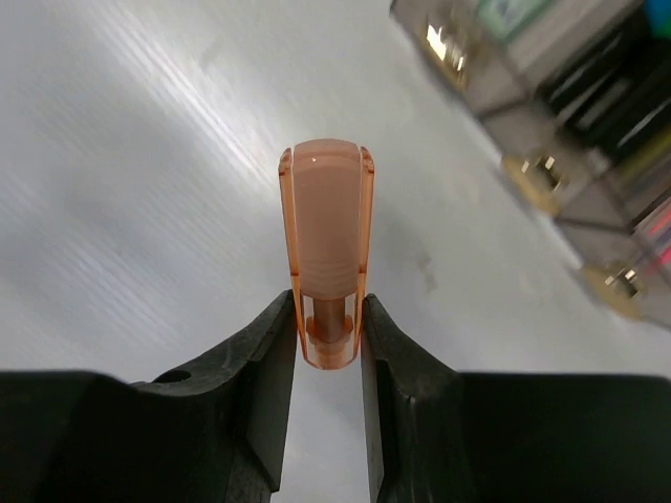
The camera sees the orange pen @ [325, 225] at a depth of 0.119m.
The spot at [460, 20] lies at a distance from the orange pen @ [325, 225] of about 0.123m.
The spot at [241, 310] lies at roughly 0.246m from the camera.
The distance from the camera to the spot at [476, 322] comes out to 0.260m.
The image puts the spot at [460, 20] at a depth of 0.178m.
The distance from the camera to the spot at [60, 183] comes out to 0.226m.
The spot at [542, 205] lies at a distance from the spot at [476, 322] of about 0.085m.
